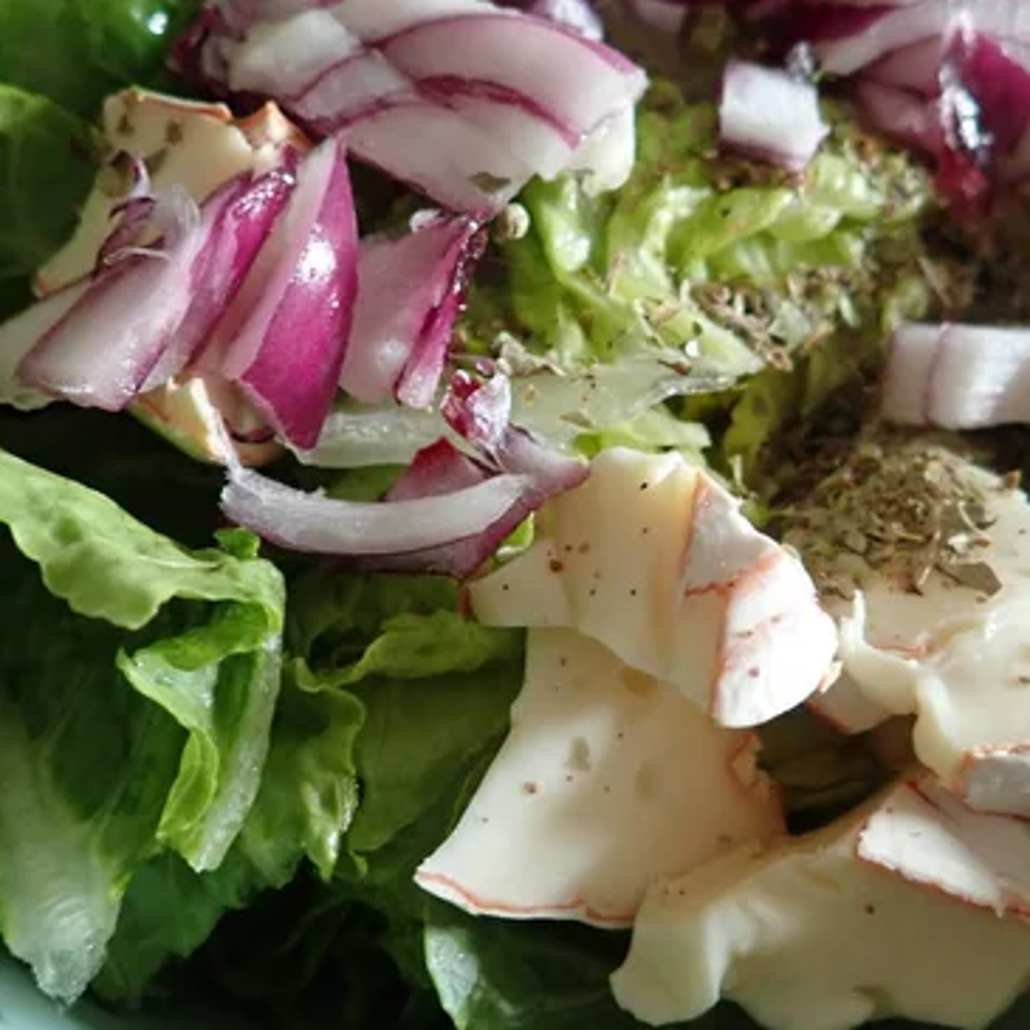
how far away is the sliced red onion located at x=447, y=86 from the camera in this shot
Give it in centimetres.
27.0 centimeters
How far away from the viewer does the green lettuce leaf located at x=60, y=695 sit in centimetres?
26.1 centimeters
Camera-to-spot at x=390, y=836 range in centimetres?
25.4 centimeters
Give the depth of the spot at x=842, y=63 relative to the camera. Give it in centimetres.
29.4 centimeters
